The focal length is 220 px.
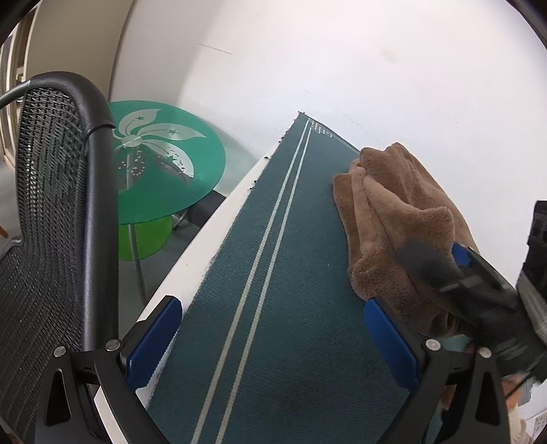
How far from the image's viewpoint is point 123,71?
1.763ft

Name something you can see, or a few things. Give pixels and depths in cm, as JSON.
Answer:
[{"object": "dark green mat", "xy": [277, 294], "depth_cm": 13.5}]

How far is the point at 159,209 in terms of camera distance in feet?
1.181

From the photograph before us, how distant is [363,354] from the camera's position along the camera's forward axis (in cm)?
12.8

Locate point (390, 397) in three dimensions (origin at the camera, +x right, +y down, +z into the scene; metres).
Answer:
(0.086, 0.127, 0.107)

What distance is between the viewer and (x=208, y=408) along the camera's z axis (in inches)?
2.83

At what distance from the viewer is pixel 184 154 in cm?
46.9

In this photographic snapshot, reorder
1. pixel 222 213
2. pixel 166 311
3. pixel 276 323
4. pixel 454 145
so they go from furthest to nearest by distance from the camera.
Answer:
pixel 454 145 → pixel 222 213 → pixel 276 323 → pixel 166 311

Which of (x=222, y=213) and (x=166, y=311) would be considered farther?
(x=222, y=213)

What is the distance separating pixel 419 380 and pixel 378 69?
2.151ft

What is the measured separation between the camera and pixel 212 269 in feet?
0.411

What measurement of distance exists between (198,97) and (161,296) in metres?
0.687

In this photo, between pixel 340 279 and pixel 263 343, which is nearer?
pixel 263 343

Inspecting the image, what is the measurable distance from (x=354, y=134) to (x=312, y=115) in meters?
0.133

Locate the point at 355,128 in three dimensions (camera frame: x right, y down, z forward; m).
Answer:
(0.235, -0.273, 0.572)

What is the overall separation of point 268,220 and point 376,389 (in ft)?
0.512

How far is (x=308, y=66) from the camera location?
1.627 feet

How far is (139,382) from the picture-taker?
5.3 centimetres
